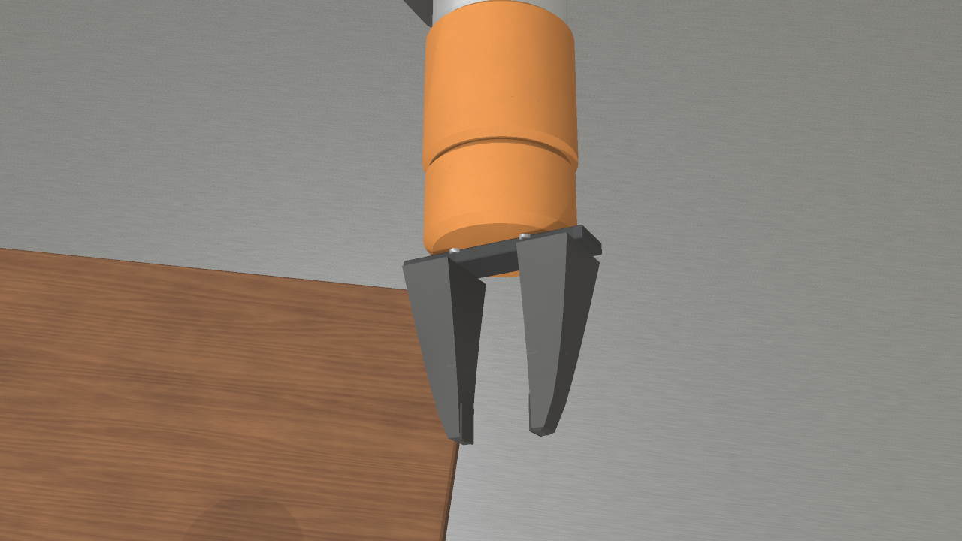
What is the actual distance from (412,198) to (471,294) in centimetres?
120.2

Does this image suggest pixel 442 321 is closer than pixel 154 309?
Yes

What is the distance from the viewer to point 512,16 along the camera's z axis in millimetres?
478

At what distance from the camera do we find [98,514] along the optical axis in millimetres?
754

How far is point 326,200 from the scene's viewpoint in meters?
1.669

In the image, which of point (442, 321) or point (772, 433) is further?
point (772, 433)

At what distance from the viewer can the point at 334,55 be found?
1.832 metres

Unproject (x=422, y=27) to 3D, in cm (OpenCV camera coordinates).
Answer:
(-10.1, -42.1, 186.6)

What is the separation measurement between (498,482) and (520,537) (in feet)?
0.262

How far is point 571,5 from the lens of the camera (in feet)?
6.200

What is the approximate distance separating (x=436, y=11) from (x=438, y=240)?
0.390 feet

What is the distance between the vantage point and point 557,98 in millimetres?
474

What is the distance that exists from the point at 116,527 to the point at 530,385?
43.7 cm

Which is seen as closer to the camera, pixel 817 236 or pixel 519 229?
pixel 519 229

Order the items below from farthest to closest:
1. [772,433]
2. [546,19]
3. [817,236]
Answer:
[817,236] → [772,433] → [546,19]

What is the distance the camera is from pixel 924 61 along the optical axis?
1.809m

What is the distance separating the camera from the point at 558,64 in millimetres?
481

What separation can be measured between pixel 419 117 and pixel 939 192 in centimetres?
82.2

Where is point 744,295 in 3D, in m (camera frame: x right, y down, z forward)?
(0.383, 0.037, 1.568)

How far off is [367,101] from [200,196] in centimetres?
31.5

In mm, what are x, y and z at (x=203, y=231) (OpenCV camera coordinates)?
(-423, -59, 1641)

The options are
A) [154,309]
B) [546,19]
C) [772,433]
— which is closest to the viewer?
[546,19]

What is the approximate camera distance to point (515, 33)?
475 millimetres
